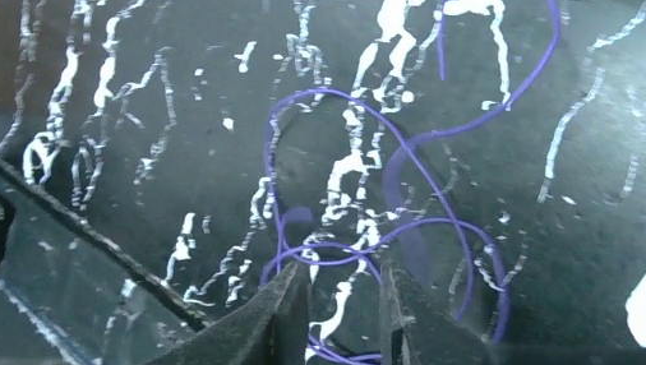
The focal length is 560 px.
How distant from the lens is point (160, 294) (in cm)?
31.2

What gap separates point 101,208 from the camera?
33.7cm

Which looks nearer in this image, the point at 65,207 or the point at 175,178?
the point at 175,178

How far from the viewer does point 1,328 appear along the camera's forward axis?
1.261 feet

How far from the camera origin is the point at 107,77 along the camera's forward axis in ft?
1.104

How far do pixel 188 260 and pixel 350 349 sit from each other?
4.10 inches

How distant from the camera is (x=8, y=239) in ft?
1.270

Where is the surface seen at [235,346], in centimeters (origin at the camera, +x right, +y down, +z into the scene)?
(-1.4, 2.7, 9.1)

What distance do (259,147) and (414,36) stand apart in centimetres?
9.3

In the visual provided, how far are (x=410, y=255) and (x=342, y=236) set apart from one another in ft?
0.111

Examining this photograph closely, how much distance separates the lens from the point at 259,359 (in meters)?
0.102

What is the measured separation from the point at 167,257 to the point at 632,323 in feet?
0.755

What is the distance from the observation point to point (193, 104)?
0.990 ft

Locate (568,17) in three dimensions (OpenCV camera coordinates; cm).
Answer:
(9.3, -6.3, 20.5)

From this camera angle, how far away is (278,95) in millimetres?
273

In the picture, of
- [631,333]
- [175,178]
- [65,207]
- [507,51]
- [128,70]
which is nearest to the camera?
[631,333]

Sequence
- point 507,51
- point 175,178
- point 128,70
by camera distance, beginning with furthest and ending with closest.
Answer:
point 128,70 > point 175,178 > point 507,51

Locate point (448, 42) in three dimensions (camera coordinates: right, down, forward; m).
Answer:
(0.053, -0.058, 0.230)

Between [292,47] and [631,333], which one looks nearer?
[631,333]

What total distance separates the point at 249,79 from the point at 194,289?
0.371ft

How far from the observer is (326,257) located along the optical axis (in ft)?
0.844

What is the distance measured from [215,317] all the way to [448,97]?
16.4cm

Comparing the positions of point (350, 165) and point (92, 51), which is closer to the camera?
point (350, 165)
